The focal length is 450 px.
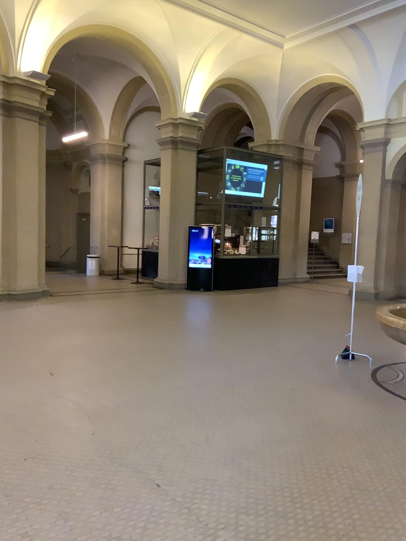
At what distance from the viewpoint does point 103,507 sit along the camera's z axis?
262 centimetres

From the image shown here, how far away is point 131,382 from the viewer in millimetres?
4738

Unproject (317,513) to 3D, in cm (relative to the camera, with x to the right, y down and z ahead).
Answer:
(67, 146, 264)

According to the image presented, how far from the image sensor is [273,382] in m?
4.92

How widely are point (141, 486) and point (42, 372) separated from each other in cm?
249

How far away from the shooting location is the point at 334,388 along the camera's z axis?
4.78 meters

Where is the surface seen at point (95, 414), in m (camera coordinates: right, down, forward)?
(-0.93, 1.30, 3.91)

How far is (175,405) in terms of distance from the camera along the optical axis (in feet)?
13.7

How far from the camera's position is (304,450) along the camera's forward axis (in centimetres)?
342

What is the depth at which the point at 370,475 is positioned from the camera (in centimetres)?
310

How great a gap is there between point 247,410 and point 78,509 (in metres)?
1.93

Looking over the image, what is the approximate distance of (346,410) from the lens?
423cm

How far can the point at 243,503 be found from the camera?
2.71m

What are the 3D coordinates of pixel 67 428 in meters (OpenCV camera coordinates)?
(-1.08, 1.32, 3.61)
